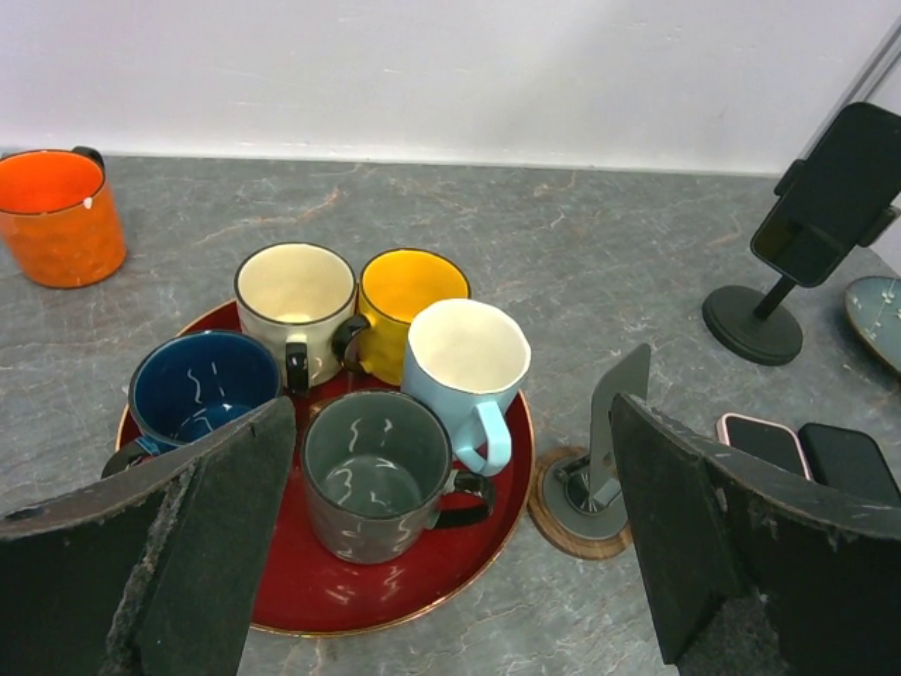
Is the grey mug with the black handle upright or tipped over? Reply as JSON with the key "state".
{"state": "upright"}
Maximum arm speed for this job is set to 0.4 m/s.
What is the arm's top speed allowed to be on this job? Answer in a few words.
0.4 m/s
Robot, how far forward along the approach axis is the red tray at (354, 599) from your fingertips (inches)?
about 0.6 inches
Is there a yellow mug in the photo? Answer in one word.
Yes
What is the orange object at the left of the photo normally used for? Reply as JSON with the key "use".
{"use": "holding drinks"}
